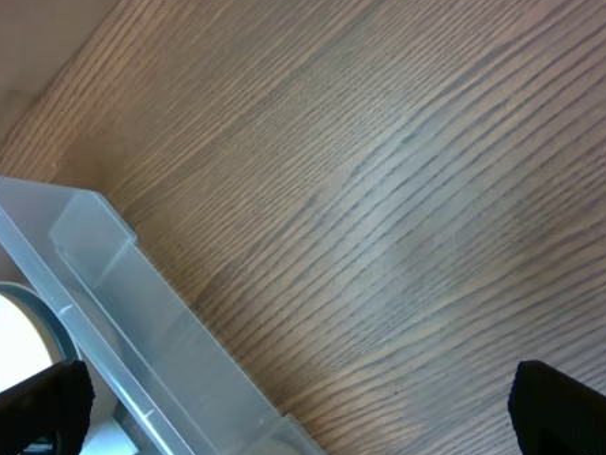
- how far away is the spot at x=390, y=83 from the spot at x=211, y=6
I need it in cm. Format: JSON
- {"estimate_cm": 16.5}
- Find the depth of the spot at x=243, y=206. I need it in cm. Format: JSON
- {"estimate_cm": 36.4}
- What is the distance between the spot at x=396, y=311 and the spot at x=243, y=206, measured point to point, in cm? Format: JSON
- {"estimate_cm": 14.7}
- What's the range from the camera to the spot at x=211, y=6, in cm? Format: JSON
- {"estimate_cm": 36.1}
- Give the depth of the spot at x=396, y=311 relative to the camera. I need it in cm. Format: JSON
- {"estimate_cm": 32.8}
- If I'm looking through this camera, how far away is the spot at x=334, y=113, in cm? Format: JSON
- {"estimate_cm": 33.4}
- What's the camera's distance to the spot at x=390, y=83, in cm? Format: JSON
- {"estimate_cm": 32.0}
